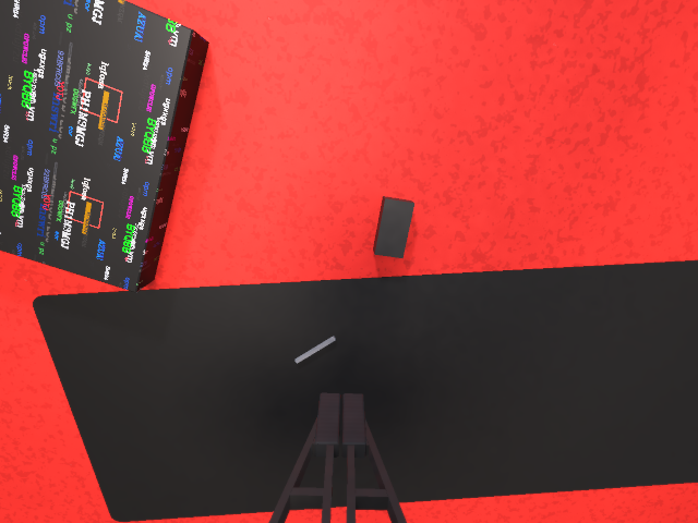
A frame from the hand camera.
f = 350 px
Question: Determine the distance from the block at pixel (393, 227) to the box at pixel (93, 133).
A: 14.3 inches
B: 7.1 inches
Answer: B: 7.1 inches

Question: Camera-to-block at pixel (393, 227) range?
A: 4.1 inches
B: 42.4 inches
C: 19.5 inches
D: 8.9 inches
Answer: D: 8.9 inches

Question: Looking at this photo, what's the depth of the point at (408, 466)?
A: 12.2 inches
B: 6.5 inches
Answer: A: 12.2 inches

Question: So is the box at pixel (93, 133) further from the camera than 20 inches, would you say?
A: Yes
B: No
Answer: B: No

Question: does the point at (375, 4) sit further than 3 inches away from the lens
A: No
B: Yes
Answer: B: Yes

